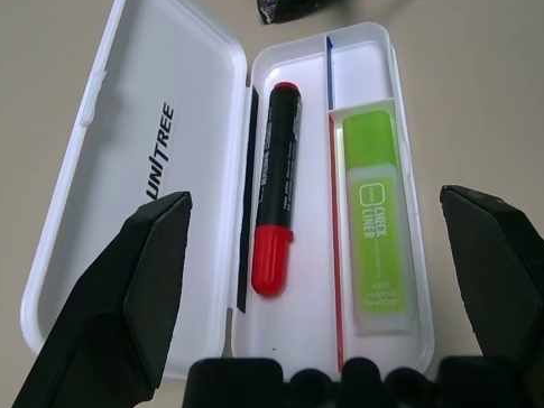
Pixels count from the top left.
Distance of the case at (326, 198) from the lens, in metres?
The depth of the case at (326, 198) is 0.222 m.

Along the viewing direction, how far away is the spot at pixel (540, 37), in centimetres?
From the lens, the spot at pixel (540, 37) is about 22.6 cm away.

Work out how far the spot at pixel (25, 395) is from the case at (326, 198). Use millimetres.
In the real scene, the spot at pixel (25, 395) and the case at (326, 198) are separated by 171 mm, point to point.

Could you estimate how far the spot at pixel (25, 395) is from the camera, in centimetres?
From the viewpoint of this photo, the spot at pixel (25, 395) is 6.7 cm away.

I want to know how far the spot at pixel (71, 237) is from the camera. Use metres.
In this image, the depth of the spot at pixel (71, 237) is roughly 0.164 m.

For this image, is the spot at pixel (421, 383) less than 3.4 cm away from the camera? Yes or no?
no

